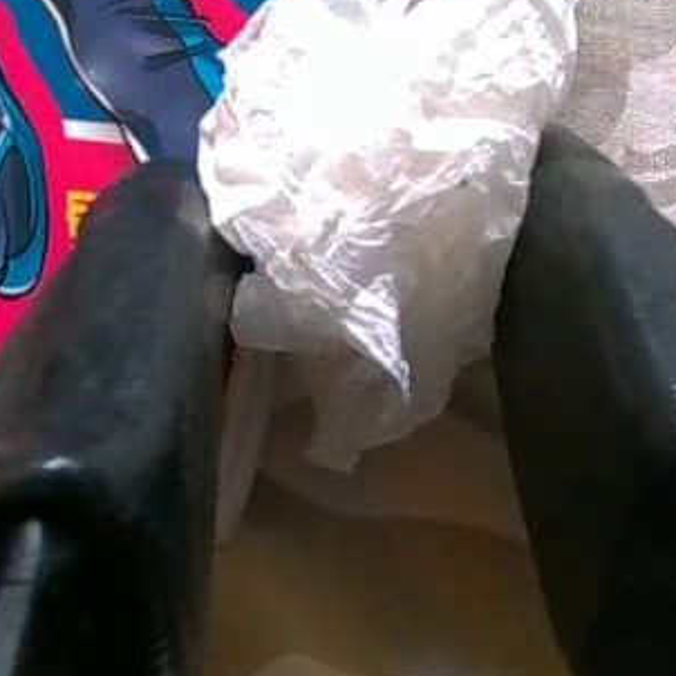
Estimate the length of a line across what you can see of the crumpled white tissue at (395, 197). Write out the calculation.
Actual span: about 3.0 cm
Endpoints: (202, 140), (515, 233)
Span in pixels = sqrt((515 - 202)^2 + (233 - 140)^2) = 327 px
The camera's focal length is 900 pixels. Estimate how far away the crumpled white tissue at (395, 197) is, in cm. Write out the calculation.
Distance from the camera = focal length * actual span / span in pixels = 900 * 3.0 / 327 = 8.3 cm
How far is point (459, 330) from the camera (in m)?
0.084
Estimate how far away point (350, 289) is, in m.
0.075
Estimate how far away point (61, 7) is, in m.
0.114
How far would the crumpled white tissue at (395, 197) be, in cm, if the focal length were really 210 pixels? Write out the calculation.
Distance from the camera = focal length * actual span / span in pixels = 210 * 3.0 / 327 = 1.9 cm
